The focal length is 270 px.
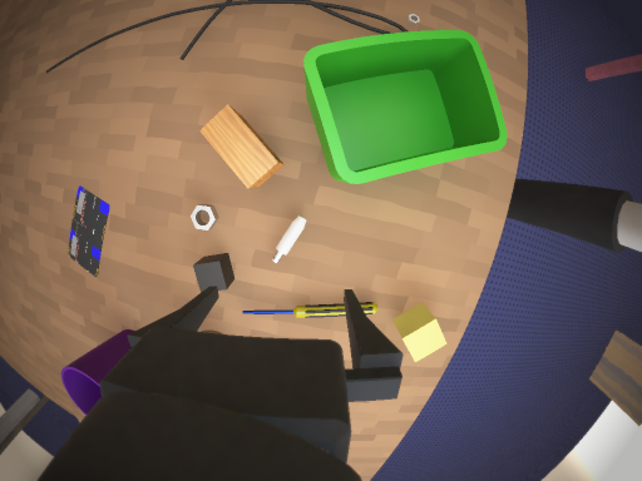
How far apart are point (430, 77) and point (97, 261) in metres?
0.365

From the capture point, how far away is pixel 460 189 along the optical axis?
21.0cm

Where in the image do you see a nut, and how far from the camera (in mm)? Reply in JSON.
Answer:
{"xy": [198, 219], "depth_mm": 205}

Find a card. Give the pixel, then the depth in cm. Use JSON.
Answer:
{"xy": [88, 229], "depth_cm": 20.7}

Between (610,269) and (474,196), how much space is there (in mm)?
2040

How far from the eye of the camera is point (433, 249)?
222 millimetres

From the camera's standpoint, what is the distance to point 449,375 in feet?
3.755

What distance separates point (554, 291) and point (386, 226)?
151.8cm

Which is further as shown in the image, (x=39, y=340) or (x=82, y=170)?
(x=39, y=340)

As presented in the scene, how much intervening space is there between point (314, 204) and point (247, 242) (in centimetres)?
6.3

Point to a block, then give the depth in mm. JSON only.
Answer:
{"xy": [215, 272], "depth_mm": 196}

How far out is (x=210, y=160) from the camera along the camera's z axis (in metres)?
0.199

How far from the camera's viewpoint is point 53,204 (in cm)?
19.9

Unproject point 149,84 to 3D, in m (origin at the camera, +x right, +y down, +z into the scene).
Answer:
(-0.154, -0.140, 0.179)

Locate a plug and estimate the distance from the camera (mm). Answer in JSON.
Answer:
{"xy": [290, 238], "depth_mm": 206}

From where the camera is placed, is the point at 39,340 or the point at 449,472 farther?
the point at 449,472

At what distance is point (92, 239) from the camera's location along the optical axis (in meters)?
0.210

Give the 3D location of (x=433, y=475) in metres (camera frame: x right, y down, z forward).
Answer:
(0.896, 1.876, 1.436)

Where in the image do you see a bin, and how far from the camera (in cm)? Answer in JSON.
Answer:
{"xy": [401, 103], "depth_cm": 19.0}

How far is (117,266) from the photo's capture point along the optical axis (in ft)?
0.714

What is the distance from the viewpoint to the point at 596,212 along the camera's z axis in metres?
0.236

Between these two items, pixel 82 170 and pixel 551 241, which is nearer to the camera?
pixel 82 170

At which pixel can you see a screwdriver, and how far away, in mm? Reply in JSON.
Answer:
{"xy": [319, 311], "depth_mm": 220}
